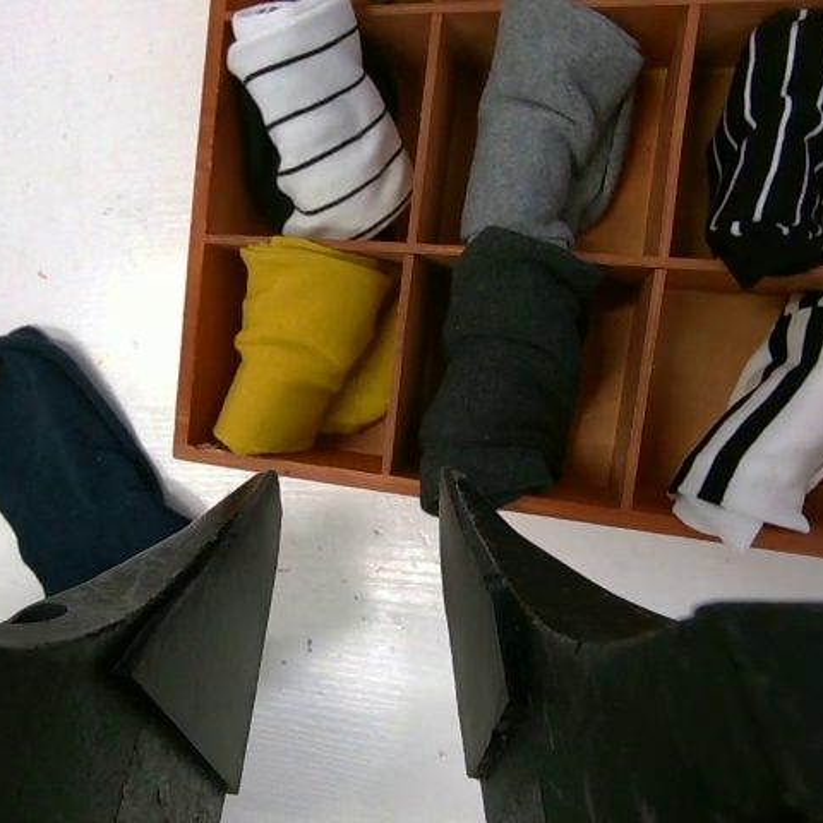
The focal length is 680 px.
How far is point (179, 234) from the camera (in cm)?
31.7
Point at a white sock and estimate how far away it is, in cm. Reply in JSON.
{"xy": [295, 59], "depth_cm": 22.6}
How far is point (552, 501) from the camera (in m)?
0.230
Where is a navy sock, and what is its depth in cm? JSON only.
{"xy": [26, 420], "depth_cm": 32.8}
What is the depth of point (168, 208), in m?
0.318
